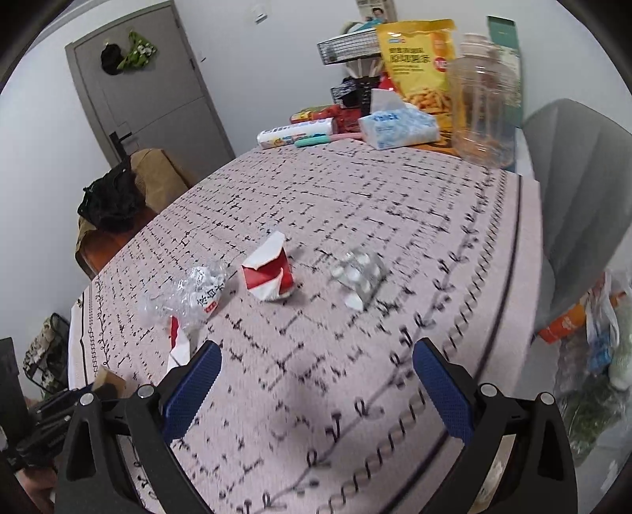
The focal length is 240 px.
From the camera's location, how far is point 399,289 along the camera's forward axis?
196 millimetres

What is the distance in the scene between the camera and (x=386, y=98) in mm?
348

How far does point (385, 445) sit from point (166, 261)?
0.369 metres

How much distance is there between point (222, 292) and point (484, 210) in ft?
1.037

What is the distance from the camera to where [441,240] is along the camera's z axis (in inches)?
8.69

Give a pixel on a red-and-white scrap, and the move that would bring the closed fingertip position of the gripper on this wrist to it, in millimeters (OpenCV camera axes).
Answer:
(178, 344), offset (-134, 34, 70)

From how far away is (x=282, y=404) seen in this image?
0.508ft

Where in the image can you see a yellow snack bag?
(419, 59)

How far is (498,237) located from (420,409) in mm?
193

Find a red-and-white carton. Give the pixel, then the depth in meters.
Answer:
(269,273), 0.233 meters

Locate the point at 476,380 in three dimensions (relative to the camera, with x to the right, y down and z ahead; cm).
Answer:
(11.0, 7.5, 12.8)

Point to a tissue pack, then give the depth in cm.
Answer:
(399, 127), 36.3 cm

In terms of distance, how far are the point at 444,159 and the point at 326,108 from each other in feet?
1.104

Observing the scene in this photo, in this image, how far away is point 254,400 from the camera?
160mm

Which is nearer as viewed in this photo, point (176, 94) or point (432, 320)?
point (432, 320)

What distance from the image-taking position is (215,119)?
1.516 meters

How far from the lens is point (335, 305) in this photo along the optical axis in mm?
202

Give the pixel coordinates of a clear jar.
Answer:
[482, 103]

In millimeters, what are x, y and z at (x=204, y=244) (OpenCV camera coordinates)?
(-160, -38, 323)

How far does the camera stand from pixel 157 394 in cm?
6.4

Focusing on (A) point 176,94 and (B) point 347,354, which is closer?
(B) point 347,354

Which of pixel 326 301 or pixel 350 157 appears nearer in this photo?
pixel 326 301

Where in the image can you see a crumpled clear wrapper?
(190, 295)
